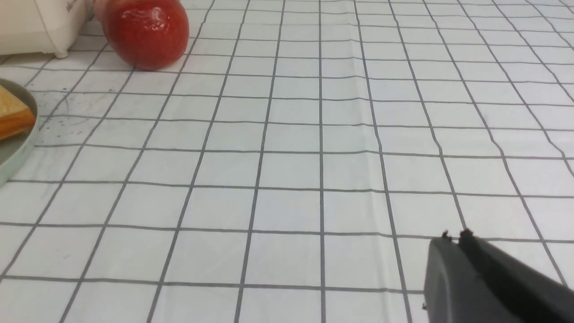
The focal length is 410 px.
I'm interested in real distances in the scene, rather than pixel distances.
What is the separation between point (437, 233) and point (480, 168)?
2.78 inches

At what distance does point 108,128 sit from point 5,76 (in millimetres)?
152

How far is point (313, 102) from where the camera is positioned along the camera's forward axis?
0.350m

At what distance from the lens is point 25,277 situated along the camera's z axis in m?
0.231

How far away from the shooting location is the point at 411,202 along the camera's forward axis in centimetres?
26.3

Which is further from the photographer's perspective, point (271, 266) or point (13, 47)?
point (13, 47)

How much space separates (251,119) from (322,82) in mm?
83

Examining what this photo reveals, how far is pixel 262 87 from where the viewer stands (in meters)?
0.372

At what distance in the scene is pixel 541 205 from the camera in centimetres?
25.7

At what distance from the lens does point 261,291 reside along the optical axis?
0.718 ft

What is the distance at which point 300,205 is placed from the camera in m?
0.264

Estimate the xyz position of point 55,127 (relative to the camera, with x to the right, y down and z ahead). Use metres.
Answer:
(-0.198, -0.034, 0.337)

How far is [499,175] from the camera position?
0.917 feet

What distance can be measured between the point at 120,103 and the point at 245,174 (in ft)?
0.501

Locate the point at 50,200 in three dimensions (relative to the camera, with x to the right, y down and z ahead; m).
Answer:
(-0.164, 0.021, 0.274)

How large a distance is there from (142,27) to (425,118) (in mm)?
255

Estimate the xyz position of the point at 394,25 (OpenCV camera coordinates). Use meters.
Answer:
(0.111, -0.161, 0.460)

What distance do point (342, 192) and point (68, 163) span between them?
7.97 inches

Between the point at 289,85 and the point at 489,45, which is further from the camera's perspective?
the point at 489,45

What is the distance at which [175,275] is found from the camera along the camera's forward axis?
228 millimetres

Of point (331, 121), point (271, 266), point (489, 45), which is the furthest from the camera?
point (489, 45)

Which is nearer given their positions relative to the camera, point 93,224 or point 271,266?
point 271,266

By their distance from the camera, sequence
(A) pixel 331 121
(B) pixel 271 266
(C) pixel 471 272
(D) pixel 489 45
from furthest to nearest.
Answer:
(D) pixel 489 45 > (A) pixel 331 121 > (B) pixel 271 266 > (C) pixel 471 272
